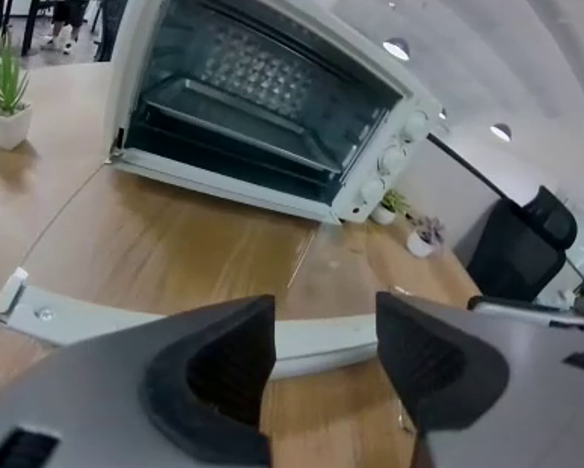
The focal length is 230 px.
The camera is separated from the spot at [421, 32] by 2.921 meters.
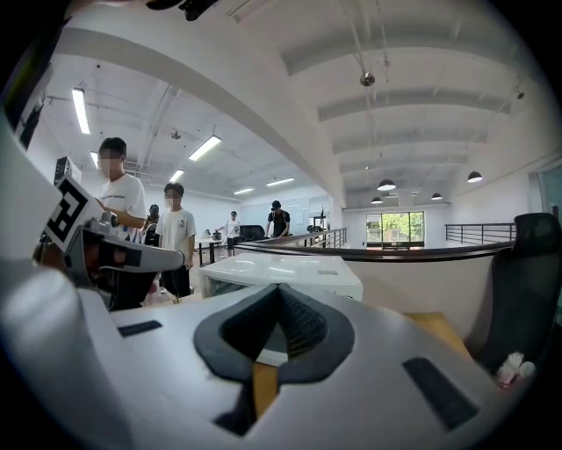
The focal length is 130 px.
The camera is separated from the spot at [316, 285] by 0.249 meters.
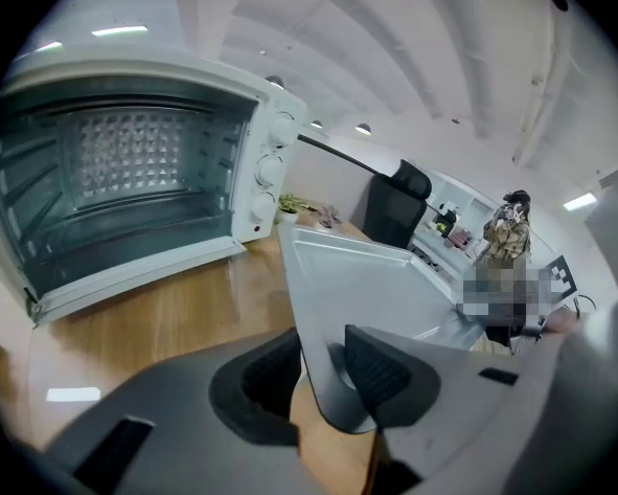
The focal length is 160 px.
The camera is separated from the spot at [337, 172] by 0.685 meters.
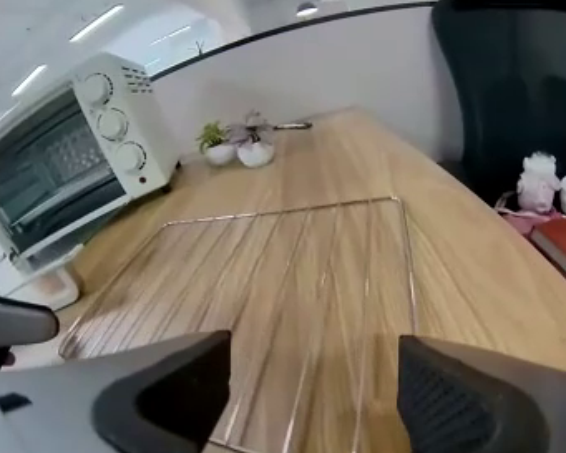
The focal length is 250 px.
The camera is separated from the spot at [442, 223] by 0.177 meters.
